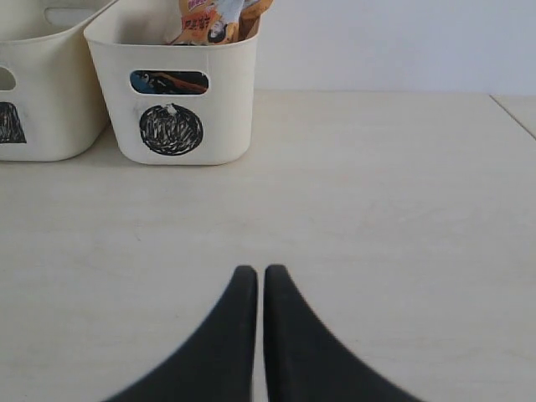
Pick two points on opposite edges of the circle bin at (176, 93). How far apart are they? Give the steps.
Physical size: about 15.7 cm
Edges: (100, 82), (253, 82)
Size in the image = 253 - 100 = 153 px
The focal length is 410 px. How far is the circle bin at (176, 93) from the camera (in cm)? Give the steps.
Distance = focal length * physical size / size in the image = 410 * 15.7 / 153 = 42.1 cm
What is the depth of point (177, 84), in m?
0.425
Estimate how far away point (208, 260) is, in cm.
36.0
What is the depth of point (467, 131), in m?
0.570
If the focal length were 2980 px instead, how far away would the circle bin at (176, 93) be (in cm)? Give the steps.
Distance = focal length * physical size / size in the image = 2980 * 15.7 / 153 = 305.8 cm
